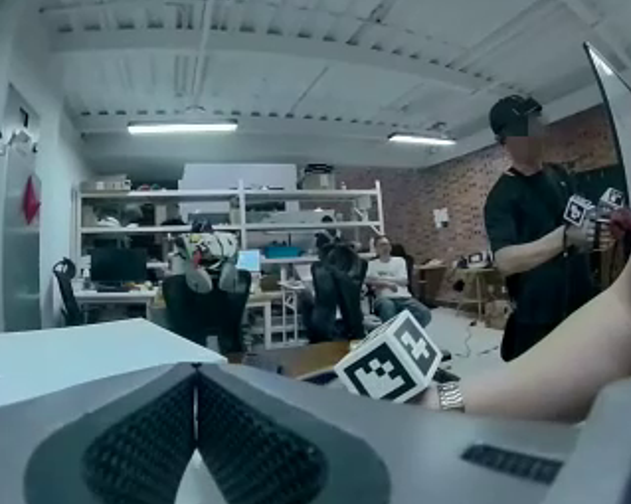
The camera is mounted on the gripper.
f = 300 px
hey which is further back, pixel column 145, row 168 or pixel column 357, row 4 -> pixel column 145, row 168
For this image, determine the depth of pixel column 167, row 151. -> around 3.32 meters
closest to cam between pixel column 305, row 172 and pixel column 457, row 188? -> pixel column 305, row 172
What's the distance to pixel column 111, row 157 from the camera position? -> around 3.00 meters
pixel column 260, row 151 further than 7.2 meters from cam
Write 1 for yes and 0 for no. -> 0
